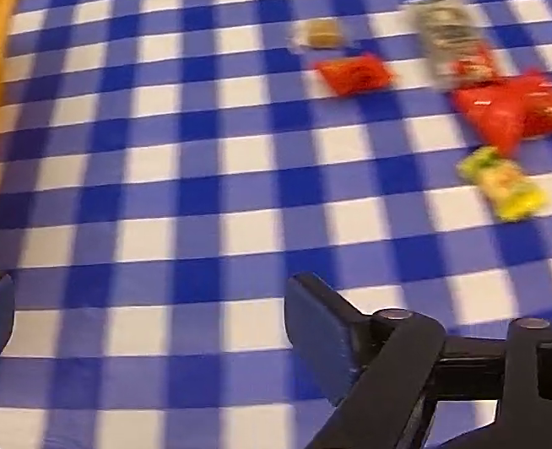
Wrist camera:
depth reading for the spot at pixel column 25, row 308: 30.8 centimeters.
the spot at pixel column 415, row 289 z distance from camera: 30.4 centimeters.
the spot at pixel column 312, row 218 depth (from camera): 33.4 centimeters.
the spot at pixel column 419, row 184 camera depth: 34.2 centimeters.
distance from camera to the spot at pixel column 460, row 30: 38.6 centimeters.
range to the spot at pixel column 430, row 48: 38.7 centimeters.
